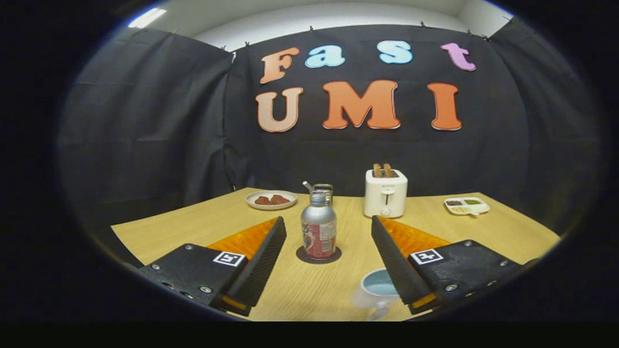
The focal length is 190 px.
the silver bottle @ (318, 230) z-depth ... 338mm
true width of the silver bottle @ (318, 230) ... 68mm
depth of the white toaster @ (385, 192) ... 517mm
